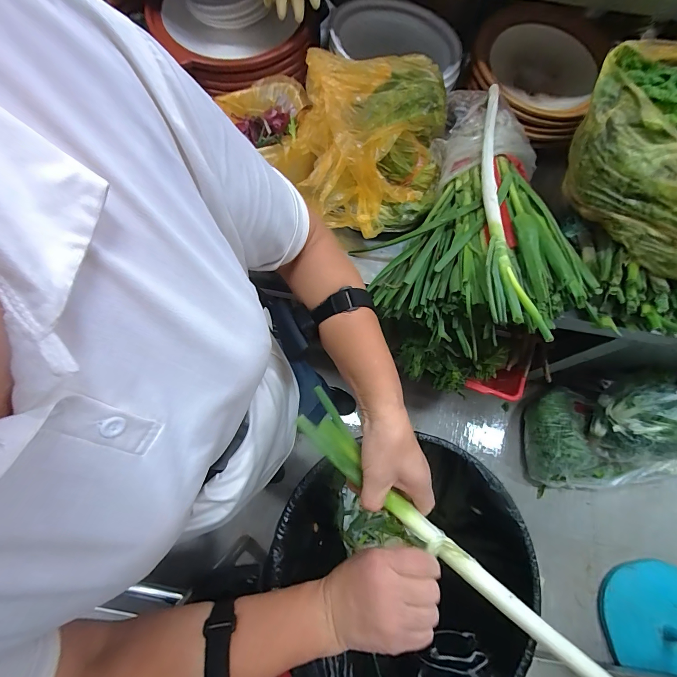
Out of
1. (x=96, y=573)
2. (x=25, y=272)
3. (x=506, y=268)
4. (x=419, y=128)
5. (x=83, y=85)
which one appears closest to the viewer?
(x=25, y=272)

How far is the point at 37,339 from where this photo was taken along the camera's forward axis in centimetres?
13.9

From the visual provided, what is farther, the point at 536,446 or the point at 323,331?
the point at 536,446

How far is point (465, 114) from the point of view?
69.1 centimetres

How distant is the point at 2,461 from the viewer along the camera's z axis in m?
0.133

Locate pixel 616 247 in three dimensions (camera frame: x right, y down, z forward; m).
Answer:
(0.528, -0.172, 0.632)

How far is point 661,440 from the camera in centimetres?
112.5

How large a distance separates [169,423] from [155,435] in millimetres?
11

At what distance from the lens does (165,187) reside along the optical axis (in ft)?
0.629

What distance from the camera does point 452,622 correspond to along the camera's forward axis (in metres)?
0.649

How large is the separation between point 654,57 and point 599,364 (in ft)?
3.525

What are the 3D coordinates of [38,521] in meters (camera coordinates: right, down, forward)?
(-0.147, 0.090, 0.164)

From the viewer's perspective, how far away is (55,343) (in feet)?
0.469

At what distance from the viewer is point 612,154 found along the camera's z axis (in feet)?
1.892

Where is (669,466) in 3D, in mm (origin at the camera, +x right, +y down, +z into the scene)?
(1311, 506, 1319)

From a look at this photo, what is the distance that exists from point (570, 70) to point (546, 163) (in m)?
0.232

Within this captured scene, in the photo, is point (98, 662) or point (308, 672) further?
point (308, 672)

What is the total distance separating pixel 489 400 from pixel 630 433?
482mm

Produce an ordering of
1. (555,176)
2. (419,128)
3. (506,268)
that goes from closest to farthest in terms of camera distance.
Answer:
(506,268), (419,128), (555,176)

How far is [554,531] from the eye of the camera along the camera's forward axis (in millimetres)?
1326

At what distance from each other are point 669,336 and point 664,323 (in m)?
0.102

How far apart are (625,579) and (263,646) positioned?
167.3 centimetres
